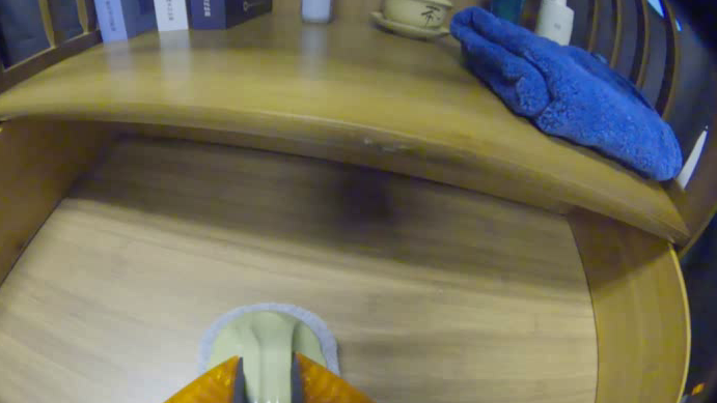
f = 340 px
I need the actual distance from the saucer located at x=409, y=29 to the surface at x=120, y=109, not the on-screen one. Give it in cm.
Best guess: 28.6 centimetres.

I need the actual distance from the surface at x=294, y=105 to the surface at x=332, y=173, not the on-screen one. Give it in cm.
Best guess: 16.0 centimetres.

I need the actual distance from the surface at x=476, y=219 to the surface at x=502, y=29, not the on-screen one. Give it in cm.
Best guess: 18.7 centimetres.

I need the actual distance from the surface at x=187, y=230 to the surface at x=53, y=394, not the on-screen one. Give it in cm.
Best guess: 17.3 centimetres.

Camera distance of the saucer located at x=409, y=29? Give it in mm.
It's roughly 306 millimetres from the lens.

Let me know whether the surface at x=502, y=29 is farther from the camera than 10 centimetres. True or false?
true

